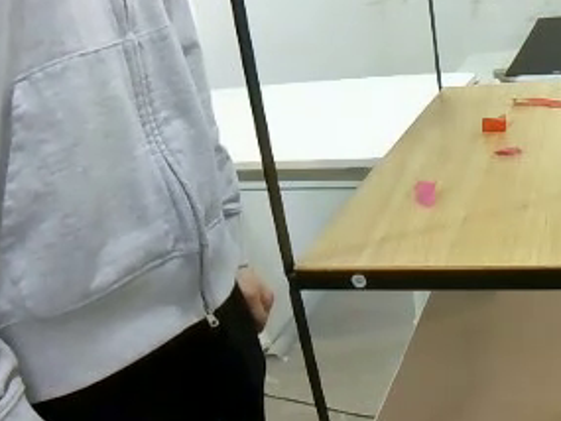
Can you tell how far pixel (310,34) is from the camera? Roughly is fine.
282 centimetres from the camera.
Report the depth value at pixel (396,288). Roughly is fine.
Depth: 34 centimetres.
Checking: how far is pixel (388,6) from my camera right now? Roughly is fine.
344 centimetres.
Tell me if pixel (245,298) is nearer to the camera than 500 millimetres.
no
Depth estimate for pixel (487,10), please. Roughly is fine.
Depth: 334 centimetres.
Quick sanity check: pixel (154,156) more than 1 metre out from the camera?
no
